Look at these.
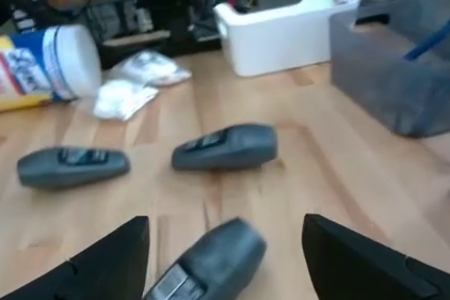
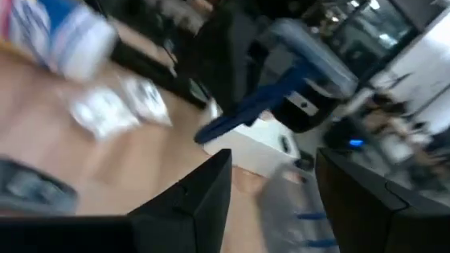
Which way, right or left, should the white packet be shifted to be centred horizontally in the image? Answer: right
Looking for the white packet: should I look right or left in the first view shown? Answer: left
